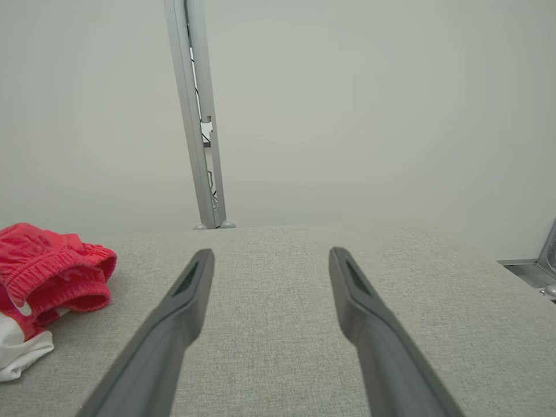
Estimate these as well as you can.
What distance is there between the garment seen at (29,260) and the surface at (441,328)? A rough figure will do. Answer 'skip' if you can't see it.
~32 centimeters
